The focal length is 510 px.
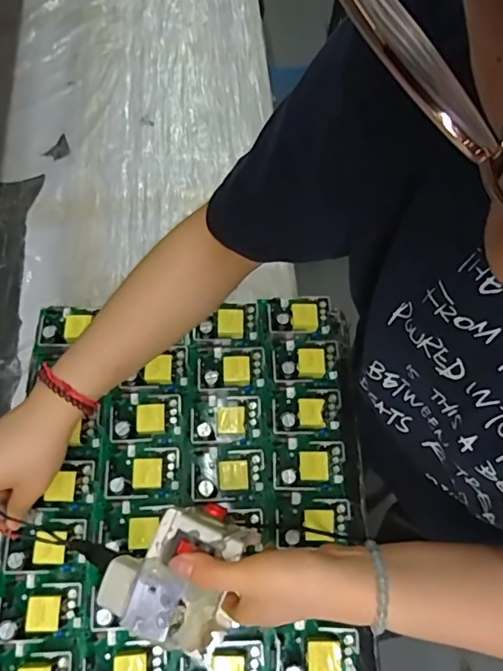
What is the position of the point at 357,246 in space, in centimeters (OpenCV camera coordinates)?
(7.5, -6.2, 36.2)

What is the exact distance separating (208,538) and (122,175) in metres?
0.660

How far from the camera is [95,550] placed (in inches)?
15.82

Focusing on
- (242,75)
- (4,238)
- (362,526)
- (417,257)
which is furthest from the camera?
(242,75)

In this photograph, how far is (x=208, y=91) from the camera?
3.060 feet

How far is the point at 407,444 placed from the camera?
406 millimetres

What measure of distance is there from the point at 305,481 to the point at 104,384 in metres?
0.228

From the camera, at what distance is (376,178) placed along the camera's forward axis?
1.024 ft

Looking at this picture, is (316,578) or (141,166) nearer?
(316,578)

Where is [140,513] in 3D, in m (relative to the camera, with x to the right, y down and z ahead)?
(-0.110, 0.178, 0.499)

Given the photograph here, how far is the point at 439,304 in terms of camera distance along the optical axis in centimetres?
30.6

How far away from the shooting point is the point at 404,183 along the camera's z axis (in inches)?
11.81

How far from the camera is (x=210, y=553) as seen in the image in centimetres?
34.8

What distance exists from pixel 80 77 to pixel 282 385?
70.6 centimetres

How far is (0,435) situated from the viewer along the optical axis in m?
0.405

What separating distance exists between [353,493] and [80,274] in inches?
19.92

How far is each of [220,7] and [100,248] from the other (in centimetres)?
57.0

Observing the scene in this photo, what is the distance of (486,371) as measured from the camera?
0.306 meters

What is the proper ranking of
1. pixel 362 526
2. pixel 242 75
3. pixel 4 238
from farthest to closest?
pixel 242 75 → pixel 4 238 → pixel 362 526

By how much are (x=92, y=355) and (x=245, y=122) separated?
0.631 m

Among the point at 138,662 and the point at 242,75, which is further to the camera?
the point at 242,75

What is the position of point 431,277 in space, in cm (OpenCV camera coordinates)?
(11.0, -3.5, 31.3)
